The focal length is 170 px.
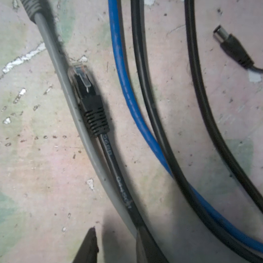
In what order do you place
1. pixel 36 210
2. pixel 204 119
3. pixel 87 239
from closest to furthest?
pixel 87 239 → pixel 36 210 → pixel 204 119

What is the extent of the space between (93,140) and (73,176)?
2.5cm

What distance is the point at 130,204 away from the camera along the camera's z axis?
4.09 inches

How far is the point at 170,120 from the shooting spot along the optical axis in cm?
12.1

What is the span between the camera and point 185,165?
0.12 metres

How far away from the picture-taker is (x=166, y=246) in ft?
0.37

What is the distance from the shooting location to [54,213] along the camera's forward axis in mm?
101

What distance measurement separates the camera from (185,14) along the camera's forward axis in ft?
0.42

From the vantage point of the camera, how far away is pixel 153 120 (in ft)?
0.38

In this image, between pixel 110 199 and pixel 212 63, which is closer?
pixel 110 199

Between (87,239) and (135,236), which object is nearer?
(87,239)

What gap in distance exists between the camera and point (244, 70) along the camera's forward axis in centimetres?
13.4

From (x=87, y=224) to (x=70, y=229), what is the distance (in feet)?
0.04

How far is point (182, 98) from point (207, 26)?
0.174ft

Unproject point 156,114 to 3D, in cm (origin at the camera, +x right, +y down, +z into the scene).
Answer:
(1.6, -1.0, 11.6)

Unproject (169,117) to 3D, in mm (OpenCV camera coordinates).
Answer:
(26, -8, 121)

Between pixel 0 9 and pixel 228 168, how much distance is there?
7.22 inches

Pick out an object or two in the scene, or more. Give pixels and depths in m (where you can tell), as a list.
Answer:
- plug (85,98): 0.099 m
- blue cable (127,88)
- grey cable (52,52)
